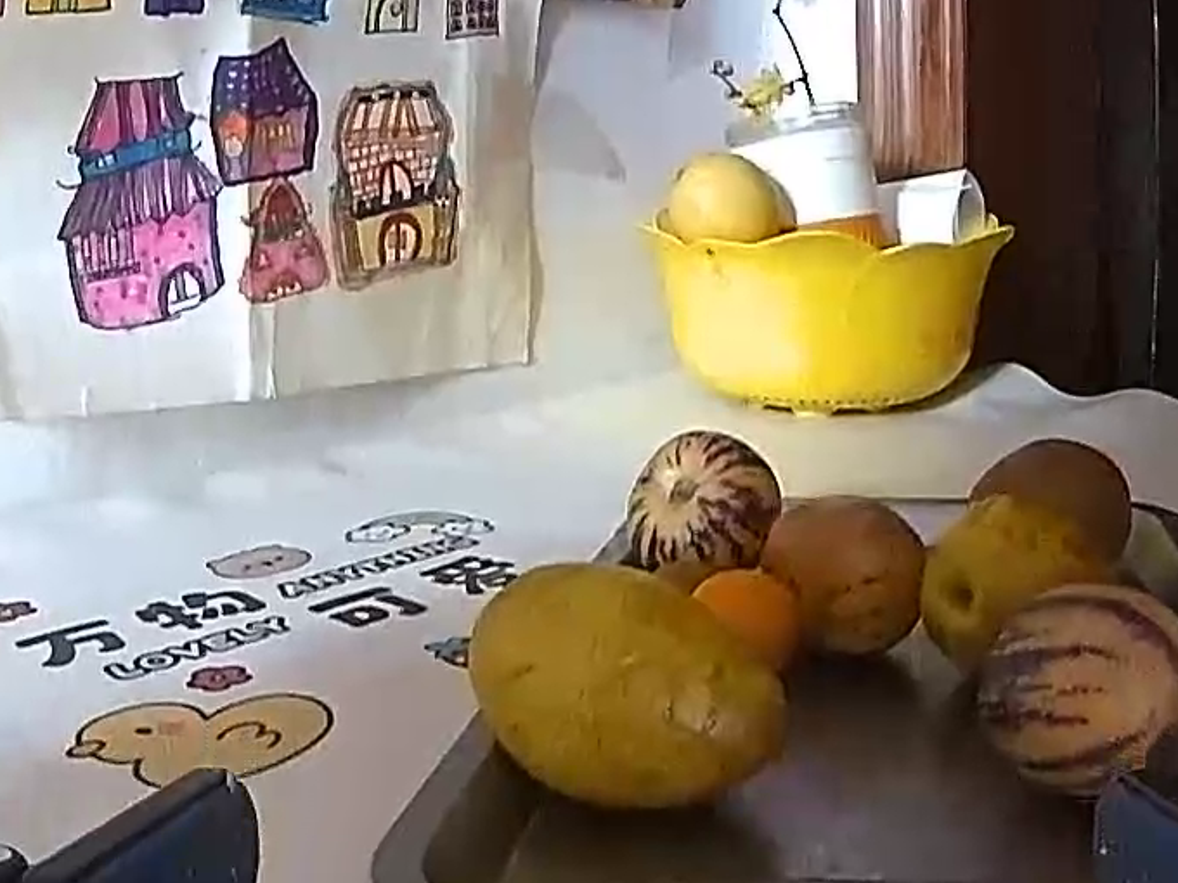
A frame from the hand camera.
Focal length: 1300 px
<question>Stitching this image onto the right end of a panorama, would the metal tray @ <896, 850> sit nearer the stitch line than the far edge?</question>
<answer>no</answer>
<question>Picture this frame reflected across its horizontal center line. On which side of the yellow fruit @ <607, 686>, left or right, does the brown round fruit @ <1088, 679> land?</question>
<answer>right</answer>
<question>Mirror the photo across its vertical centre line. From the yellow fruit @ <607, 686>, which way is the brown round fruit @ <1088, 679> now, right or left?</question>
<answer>left</answer>
